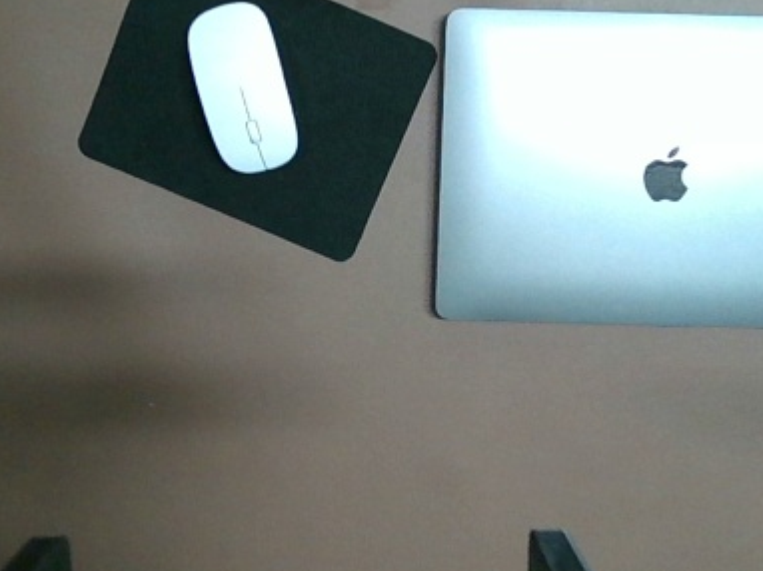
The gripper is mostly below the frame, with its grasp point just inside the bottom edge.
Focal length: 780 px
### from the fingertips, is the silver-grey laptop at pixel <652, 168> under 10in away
no

